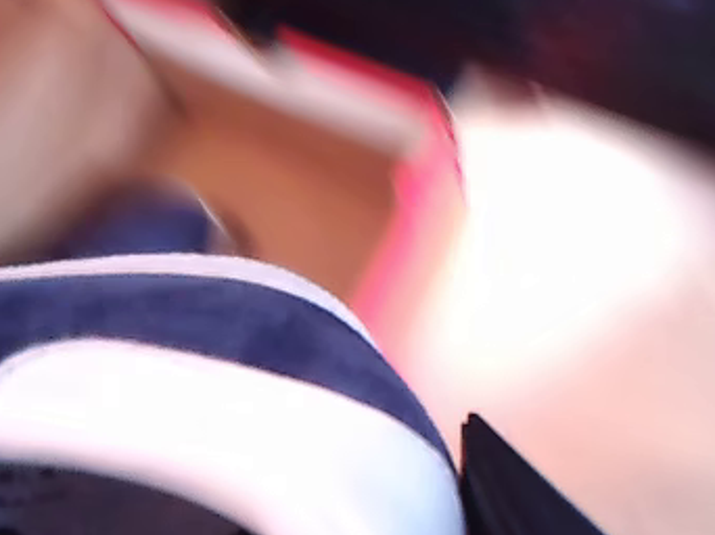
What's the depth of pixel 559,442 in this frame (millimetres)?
467 mm
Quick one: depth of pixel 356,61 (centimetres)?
46.6 cm
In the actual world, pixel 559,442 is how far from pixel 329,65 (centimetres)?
21.7 cm
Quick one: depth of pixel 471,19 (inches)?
16.3 in
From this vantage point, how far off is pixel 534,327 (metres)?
0.499 m
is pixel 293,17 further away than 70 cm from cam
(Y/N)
N
